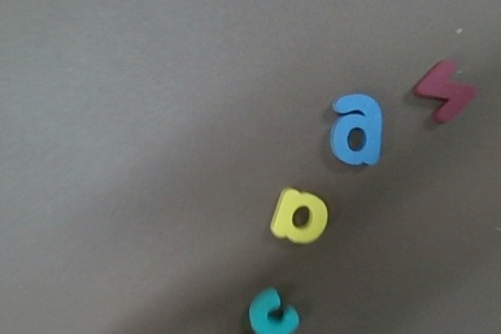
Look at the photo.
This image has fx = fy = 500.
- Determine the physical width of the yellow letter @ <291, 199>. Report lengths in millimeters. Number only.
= 27
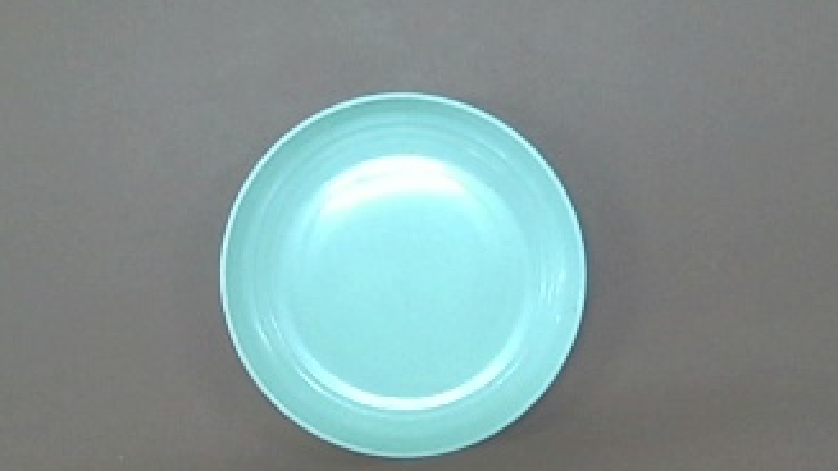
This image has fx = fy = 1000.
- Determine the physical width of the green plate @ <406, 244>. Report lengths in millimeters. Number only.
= 198
